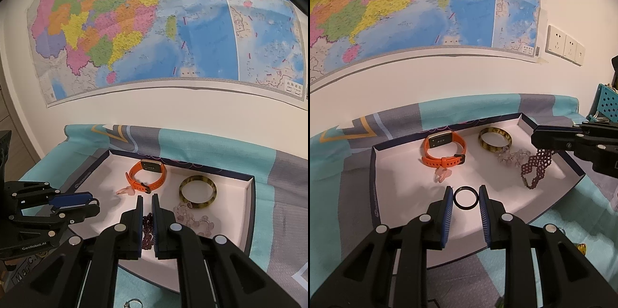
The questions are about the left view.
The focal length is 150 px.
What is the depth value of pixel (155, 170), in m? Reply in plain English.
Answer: Along the camera's viewing axis, pixel (155, 170) is 0.271 metres out.
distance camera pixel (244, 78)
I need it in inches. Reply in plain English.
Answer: From where the picture was taken, pixel (244, 78) is about 7.3 inches away.
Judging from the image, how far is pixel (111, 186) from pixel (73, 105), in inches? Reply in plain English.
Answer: As the crow flies, pixel (111, 186) to pixel (73, 105) is 14.6 inches.
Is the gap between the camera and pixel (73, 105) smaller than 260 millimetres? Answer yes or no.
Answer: No
